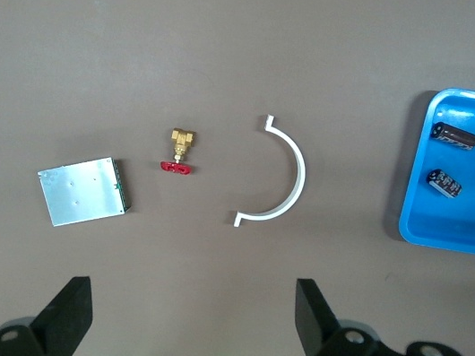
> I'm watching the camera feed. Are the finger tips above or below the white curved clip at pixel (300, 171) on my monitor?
below
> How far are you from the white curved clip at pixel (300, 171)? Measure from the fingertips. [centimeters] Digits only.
44.9
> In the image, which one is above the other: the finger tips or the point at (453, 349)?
the finger tips
